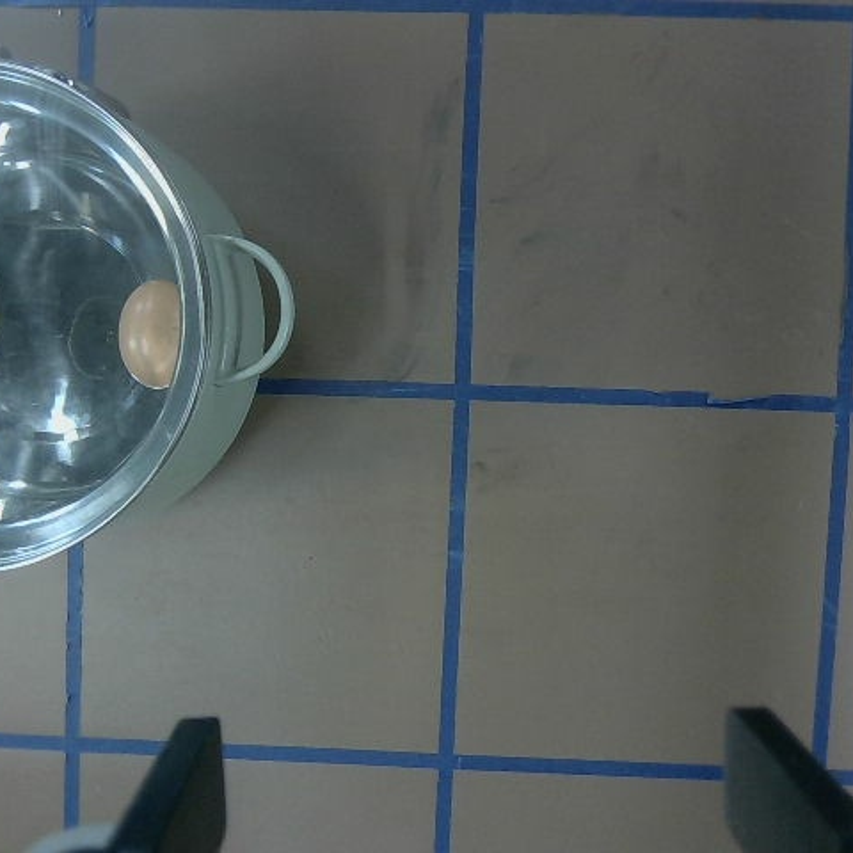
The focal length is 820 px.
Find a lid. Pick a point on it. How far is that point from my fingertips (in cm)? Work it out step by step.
Where the fingertips would meet: pixel (468, 729), depth ≈ 16.0 cm
Lid: pixel (4, 214), depth ≈ 45.9 cm
Forward = object depth - fingertip depth = 45.9 - 16.0 = 29.9 cm
Right of the fingertips ≈ -24.0 cm
Down from the fingertips ≈ -17.6 cm
Total distance = √(forward² + right² + down²) = √(29.9² + (-24.0)² + (-17.6)²) = 42.2 cm
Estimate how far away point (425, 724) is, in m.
0.527
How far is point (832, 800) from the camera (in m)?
0.112
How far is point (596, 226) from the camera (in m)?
0.506
